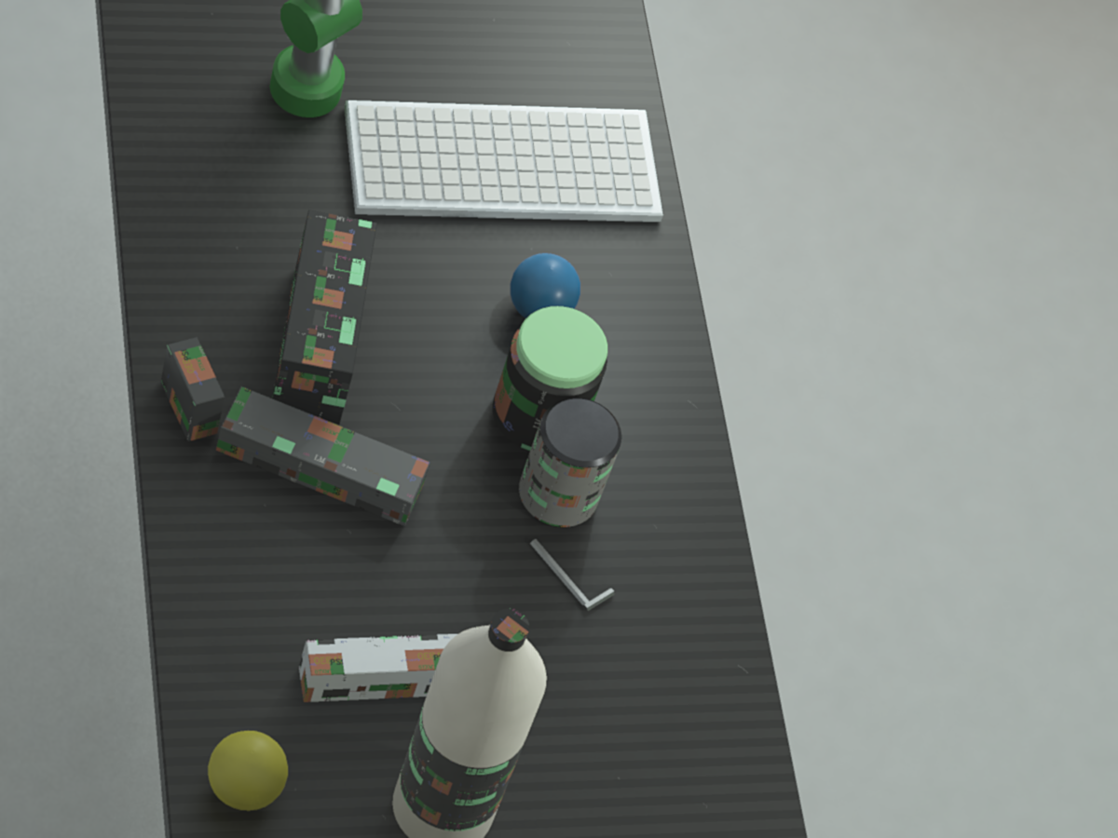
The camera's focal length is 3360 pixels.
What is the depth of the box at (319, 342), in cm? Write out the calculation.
Actual span ≈ 18.7 cm
Edge pixels: (307, 413), (342, 216)
Span in the image = √((342 - 307)² + (413 - 216)²) = 200 px
Depth = focal length · actual span / span in the image = 3360 · 18.7 / 200 = 314.2 cm
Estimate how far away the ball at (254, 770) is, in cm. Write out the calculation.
Actual span ≈ 6.6 cm
Edge pixels: (208, 770), (287, 770)
Span in the image = 287 - 208 = 79 px
Depth = focal length · actual span / span in the image = 3360 · 6.6 / 79 = 280.7 cm
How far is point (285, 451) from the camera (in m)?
2.997
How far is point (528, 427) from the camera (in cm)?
306.3
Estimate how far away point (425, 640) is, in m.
2.908
